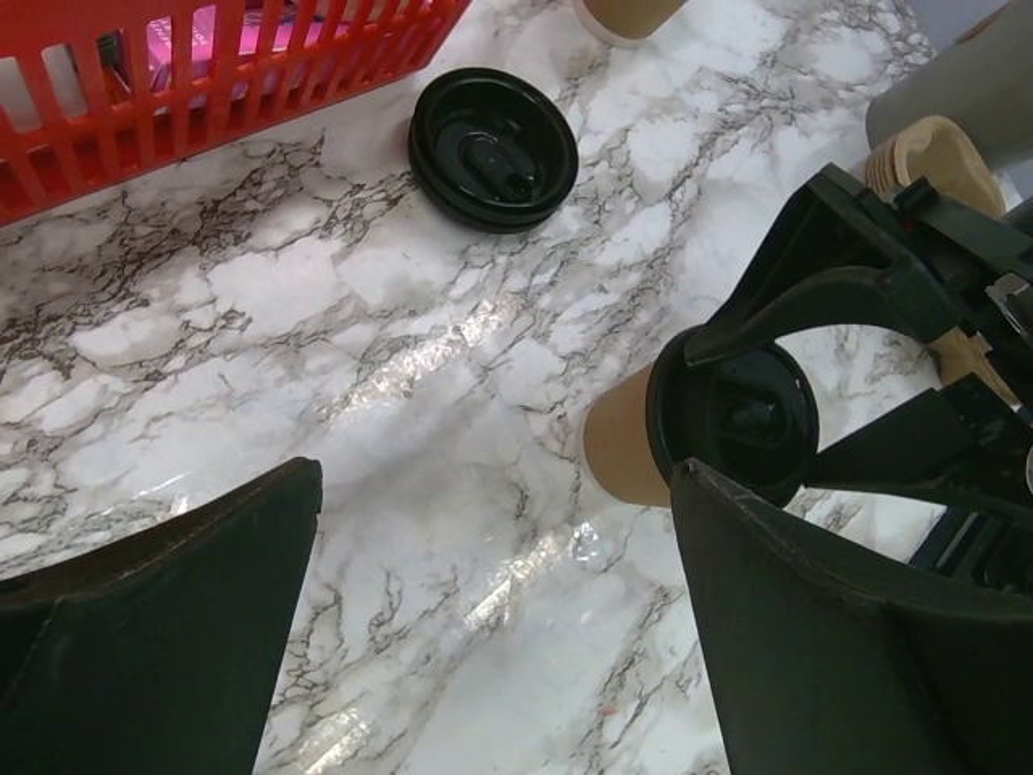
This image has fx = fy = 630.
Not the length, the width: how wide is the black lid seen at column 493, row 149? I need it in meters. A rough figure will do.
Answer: 0.09 meters
